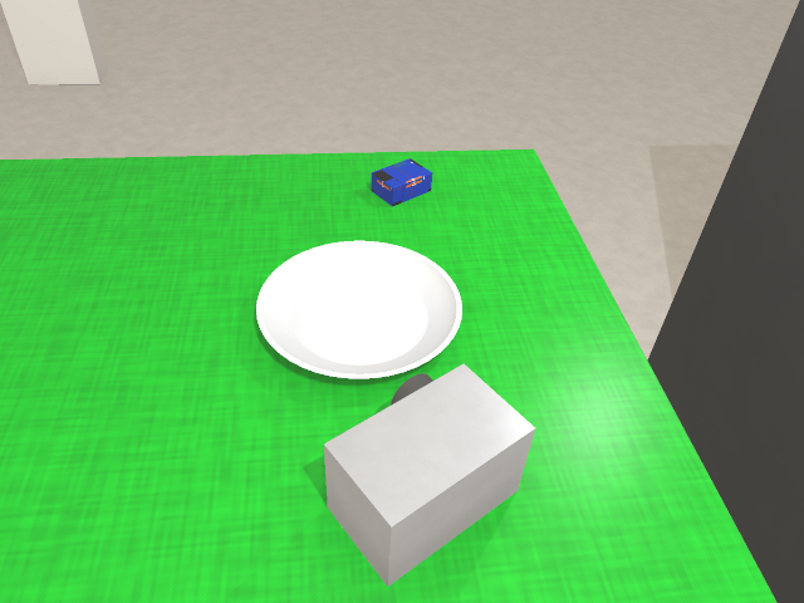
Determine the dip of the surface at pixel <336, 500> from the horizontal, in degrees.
90°

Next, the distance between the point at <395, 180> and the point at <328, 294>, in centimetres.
18.1 centimeters

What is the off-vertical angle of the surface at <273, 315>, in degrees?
56°

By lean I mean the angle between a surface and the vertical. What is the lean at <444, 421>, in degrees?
90°

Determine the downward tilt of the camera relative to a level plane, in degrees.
42°

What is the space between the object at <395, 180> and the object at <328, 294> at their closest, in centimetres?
9.2 centimeters

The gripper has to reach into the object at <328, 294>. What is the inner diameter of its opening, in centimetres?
17.3 centimeters

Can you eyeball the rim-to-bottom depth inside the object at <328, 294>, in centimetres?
1.6 centimeters

